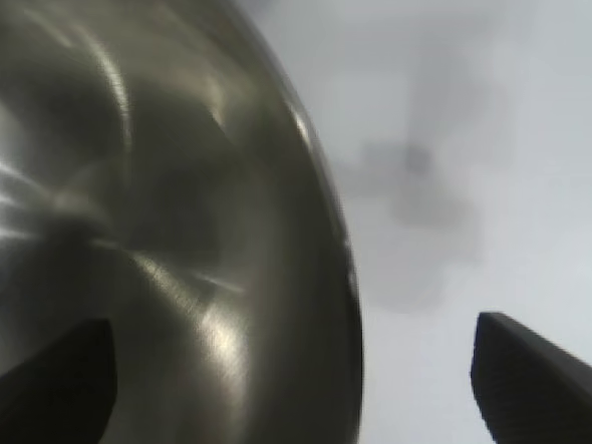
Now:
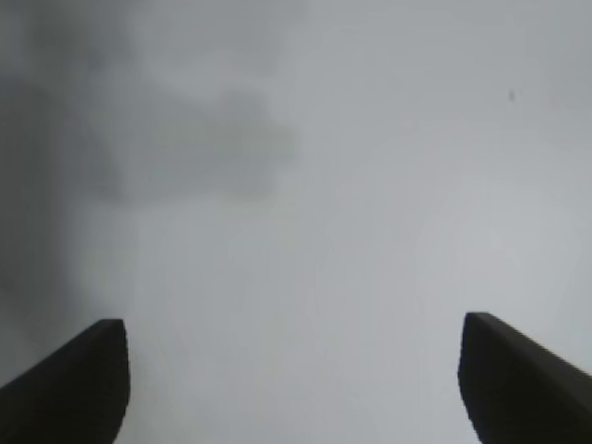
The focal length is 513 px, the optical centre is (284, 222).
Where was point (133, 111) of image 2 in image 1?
[410, 192]
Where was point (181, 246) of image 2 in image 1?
[435, 423]
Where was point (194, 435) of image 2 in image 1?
out of view
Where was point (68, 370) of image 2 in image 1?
on the gripper
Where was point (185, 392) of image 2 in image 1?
out of view
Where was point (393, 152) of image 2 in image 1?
out of view
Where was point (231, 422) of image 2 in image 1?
out of view
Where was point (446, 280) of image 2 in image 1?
out of view
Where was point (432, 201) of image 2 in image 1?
out of view
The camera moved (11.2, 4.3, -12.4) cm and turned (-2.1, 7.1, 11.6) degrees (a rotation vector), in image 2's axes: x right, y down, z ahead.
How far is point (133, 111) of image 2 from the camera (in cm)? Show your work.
Match in image 1: (410, 192)
Lens distortion: small
With the camera's turn undone = (410, 192) rotated by (2.1, -7.1, -11.6) degrees = (335, 156)
Shift in x = 335 − 133 = 202 px
Pixels from centre = 335 − 284 = 51 px
Depth = (focal length × move right − pixels from centre × move ahead) ÷ shift = (513 × 11.2 − 51 × (-12.4)) ÷ 202 = (5745.6 − (-632.4)) ÷ 202 = 6378 ÷ 202 = 31.6 cm
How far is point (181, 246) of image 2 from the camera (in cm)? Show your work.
Match in image 1: (435, 423)
Lens distortion: small
With the camera's turn undone = (435, 423) rotated by (2.1, -7.1, -11.6) degrees = (400, 369)
Shift in x = 400 − 181 = 219 px
Pixels from centre = 400 − 284 = 116 px
Depth = (focal length × move right − pixels from centre × move ahead) ÷ shift = (513 × 11.2 − 116 × (-12.4)) ÷ 219 = (5745.6 − (-1438.4)) ÷ 219 = 7184 ÷ 219 = 32.8 cm
